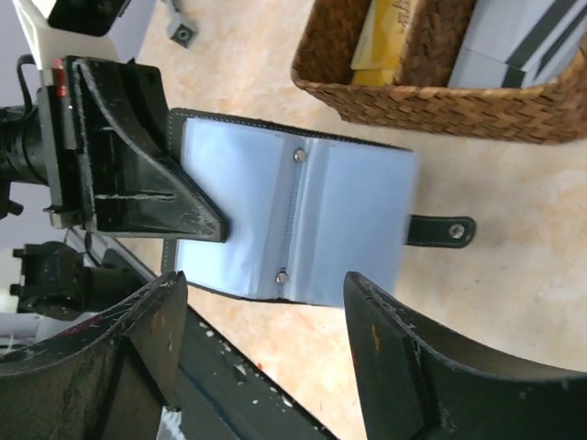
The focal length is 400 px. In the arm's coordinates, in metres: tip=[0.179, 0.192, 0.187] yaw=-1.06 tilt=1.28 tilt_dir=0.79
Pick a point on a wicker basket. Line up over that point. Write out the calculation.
Wicker basket: pixel (546, 114)
Spot straight below the gripper: (442, 308)
Error right in the image ≈ 0.087 m
Error up in the image ≈ 0.094 m
Image right, in the arm's axes = (cos(yaw), sin(yaw)) = (cos(-1.06), sin(-1.06)) = (0.489, -0.872)
Image up, in the arm's axes = (-sin(yaw), cos(yaw)) = (0.872, 0.489)
Move = error right × image right + error up × image up = 0.087 × (0.489, -0.872) + 0.094 × (0.872, 0.489) = (0.125, -0.030) m
Goal = tip + move = (0.179, 0.192) + (0.125, -0.030) = (0.304, 0.162) m
Length of the move = √(0.125² + (-0.030)²) = 0.129 m
Lined up before the move (within 0.02 m)? 0.129 ≥ 0.02, so no
